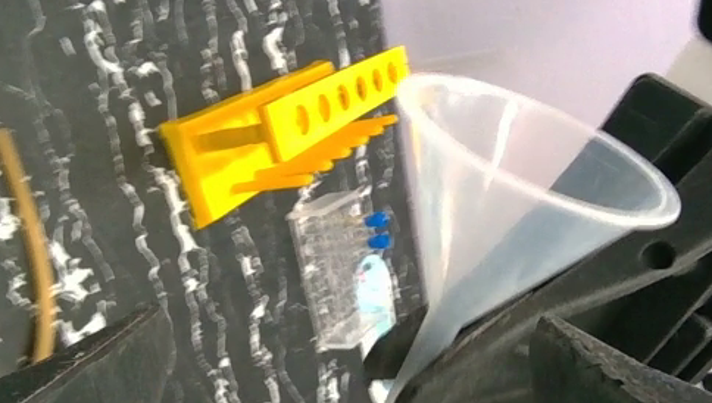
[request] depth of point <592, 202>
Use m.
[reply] 0.148 metres
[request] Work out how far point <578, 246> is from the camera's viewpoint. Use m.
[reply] 0.132 metres
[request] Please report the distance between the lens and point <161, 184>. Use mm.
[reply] 442 millimetres
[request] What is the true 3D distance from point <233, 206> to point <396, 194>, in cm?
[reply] 32.0 centimetres
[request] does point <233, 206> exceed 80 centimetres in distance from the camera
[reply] No
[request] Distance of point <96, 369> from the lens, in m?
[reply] 0.106 metres
